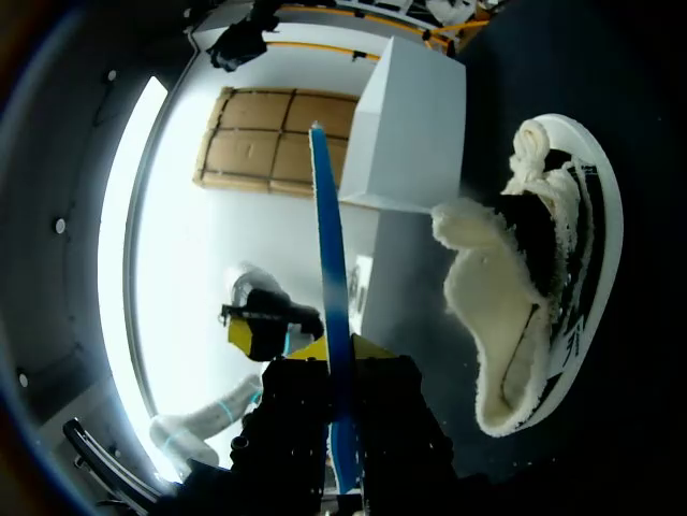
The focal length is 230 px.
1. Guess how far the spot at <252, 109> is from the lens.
4.2 feet
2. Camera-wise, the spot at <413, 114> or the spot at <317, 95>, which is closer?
the spot at <413, 114>
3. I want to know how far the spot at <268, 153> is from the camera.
4.3 feet
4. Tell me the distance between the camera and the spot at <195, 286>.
4.7 feet
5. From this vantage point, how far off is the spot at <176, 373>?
4.6 feet
